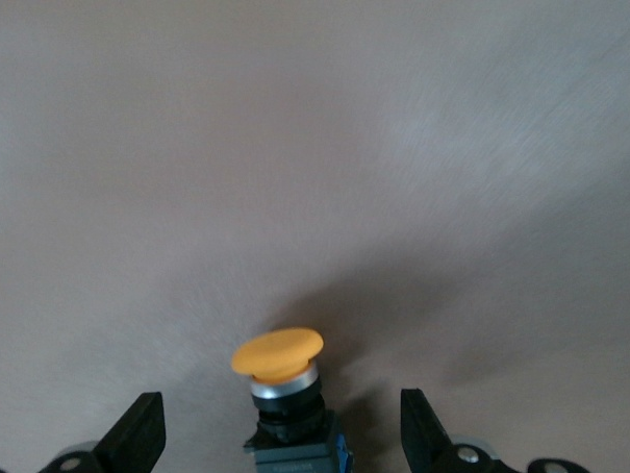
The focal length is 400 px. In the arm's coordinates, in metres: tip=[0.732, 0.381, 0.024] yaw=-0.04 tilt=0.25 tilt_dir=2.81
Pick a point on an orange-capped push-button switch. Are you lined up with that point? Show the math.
Orange-capped push-button switch: pixel (286, 413)
Where the gripper would land: (283, 398)
Gap right in the image: about 0.002 m
Gap up in the image: about -0.005 m
Image right, in the arm's axes = (cos(yaw), sin(yaw)) = (cos(-0.04), sin(-0.04)) = (0.999, -0.040)
Image up, in the arm's axes = (-sin(yaw), cos(yaw)) = (0.040, 0.999)
Move = gap right * image right + gap up * image up = 0.002 * (0.999, -0.040) + (-0.005) * (0.040, 0.999) = (0.002, -0.005) m
New position = tip + move = (0.732, 0.381) + (0.002, -0.005) = (0.734, 0.376) m
Distance to move = sqrt(0.002^2 + (-0.005)^2) = 0.005 m
Lined up (within 0.02 m)? 0.005 < 0.02, so yes
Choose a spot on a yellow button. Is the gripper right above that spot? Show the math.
Yellow button: pixel (277, 353)
Where the gripper would land: (283, 398)
Gap right in the image: about -0.003 m
Gap up in the image: about 0.018 m
Image right, in the arm's axes = (cos(yaw), sin(yaw)) = (cos(-0.04), sin(-0.04)) = (0.999, -0.040)
Image up, in the arm's axes = (-sin(yaw), cos(yaw)) = (0.040, 0.999)
Move = gap right * image right + gap up * image up = -0.003 * (0.999, -0.040) + 0.018 * (0.040, 0.999) = (-0.002, 0.018) m
New position = tip + move = (0.732, 0.381) + (-0.002, 0.018) = (0.730, 0.399) m
Distance to move = sqrt((-0.002)^2 + 0.018^2) = 0.018 m
Lined up (within 0.02 m)? 0.018 < 0.02, so yes
